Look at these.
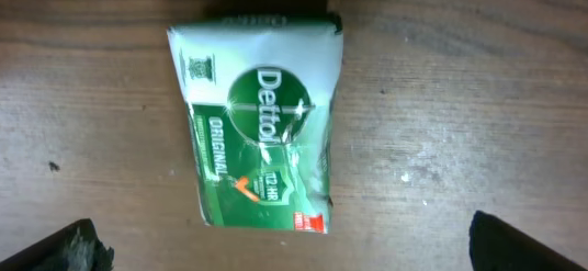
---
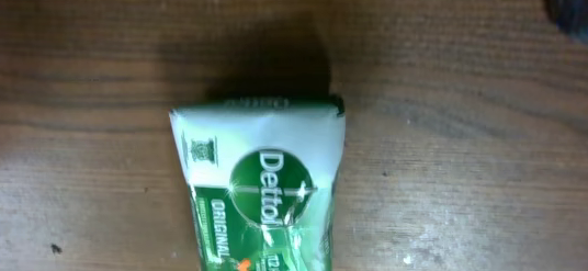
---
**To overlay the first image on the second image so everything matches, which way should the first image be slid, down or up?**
Down.

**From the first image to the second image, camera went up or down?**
Up.

